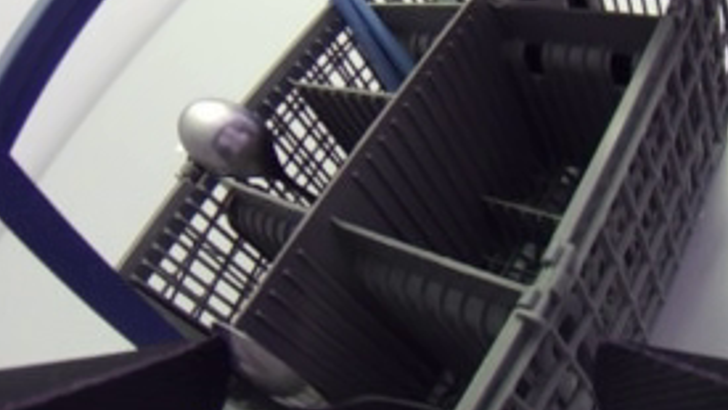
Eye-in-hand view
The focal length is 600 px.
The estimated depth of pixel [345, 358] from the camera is 19 cm.
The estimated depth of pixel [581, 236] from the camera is 13 cm.
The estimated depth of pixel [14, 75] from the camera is 10 cm.
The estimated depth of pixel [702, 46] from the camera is 17 cm.
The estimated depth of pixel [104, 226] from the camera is 49 cm.
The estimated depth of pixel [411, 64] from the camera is 25 cm.
